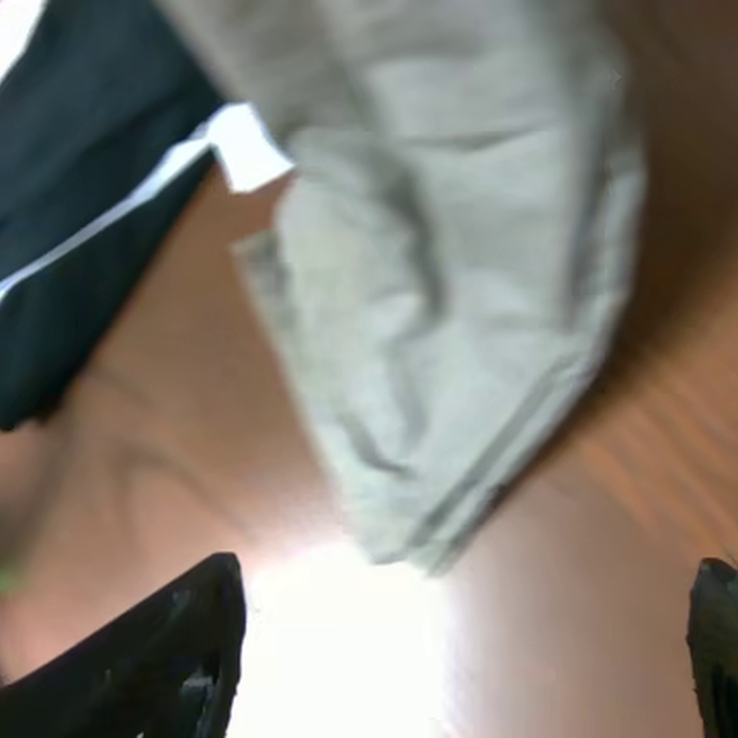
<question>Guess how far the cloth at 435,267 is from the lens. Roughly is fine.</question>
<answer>363 mm</answer>
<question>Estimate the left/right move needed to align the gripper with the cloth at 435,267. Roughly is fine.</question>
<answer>left by 19 mm</answer>
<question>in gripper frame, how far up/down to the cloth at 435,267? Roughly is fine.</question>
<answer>down by 31 mm</answer>
